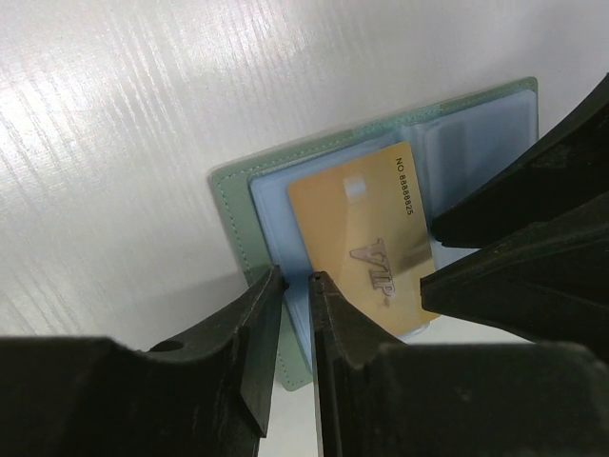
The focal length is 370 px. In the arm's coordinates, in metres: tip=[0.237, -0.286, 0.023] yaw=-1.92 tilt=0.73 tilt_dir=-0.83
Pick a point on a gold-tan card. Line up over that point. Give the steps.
Gold-tan card: pixel (358, 209)
Going straight down, the gripper lands at: (288, 278)
Error right in the picture ≈ 0.028 m
Error up in the picture ≈ 0.027 m
Picture right, in the arm's axes = (cos(yaw), sin(yaw)) = (cos(-1.92), sin(-1.92)) = (-0.342, -0.940)
Picture up, in the arm's axes = (-sin(yaw), cos(yaw)) = (0.940, -0.342)
Move = error right × picture right + error up × picture up = 0.028 × (-0.342, -0.940) + 0.027 × (0.940, -0.342) = (0.016, -0.036) m
Target = tip + move = (0.237, -0.286) + (0.016, -0.036) = (0.253, -0.322) m
Length of the move = √(0.016² + (-0.036)²) = 0.039 m
Lined up before moving (within 0.02 m)? 0.039 ≥ 0.02, so no
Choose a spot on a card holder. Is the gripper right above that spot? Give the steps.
Card holder: pixel (466, 138)
Going straight down, the gripper lands at: (288, 278)
Error right in the picture ≈ 0.085 m
Error up in the picture ≈ 0.055 m
Picture right, in the arm's axes = (cos(yaw), sin(yaw)) = (cos(-1.92), sin(-1.92)) = (-0.342, -0.940)
Picture up, in the arm's axes = (-sin(yaw), cos(yaw)) = (0.940, -0.342)
Move = error right × picture right + error up × picture up = 0.085 × (-0.342, -0.940) + 0.055 × (0.940, -0.342) = (0.023, -0.099) m
Target = tip + move = (0.237, -0.286) + (0.023, -0.099) = (0.260, -0.385) m
Length of the move = √(0.023² + (-0.099)²) = 0.102 m
Lined up (within 0.02 m)? 0.102 ≥ 0.02, so no
